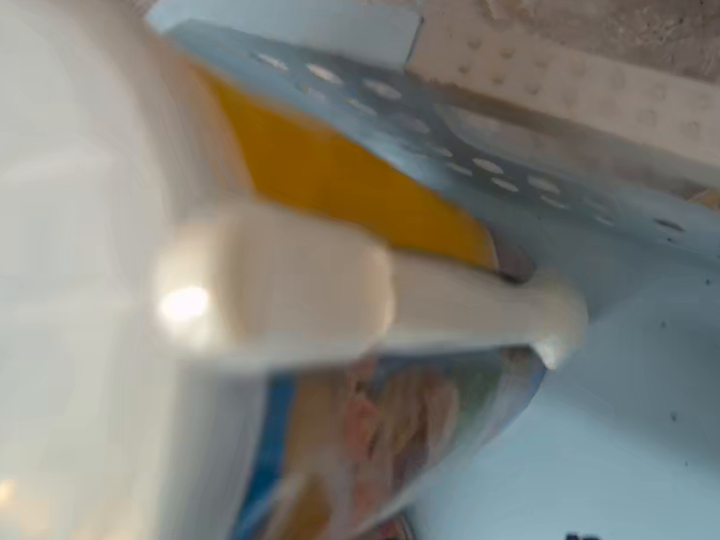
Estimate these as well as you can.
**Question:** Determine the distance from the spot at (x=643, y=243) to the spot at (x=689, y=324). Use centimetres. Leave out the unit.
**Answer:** 2.4

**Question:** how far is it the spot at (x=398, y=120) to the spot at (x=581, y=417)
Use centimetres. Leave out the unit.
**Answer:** 9.2

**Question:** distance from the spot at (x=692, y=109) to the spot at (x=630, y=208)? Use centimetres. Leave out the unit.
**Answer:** 5.1

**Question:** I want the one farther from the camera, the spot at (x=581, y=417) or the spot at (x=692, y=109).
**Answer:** spot at (x=581, y=417)

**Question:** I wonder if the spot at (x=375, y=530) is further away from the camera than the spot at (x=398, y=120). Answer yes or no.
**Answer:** yes

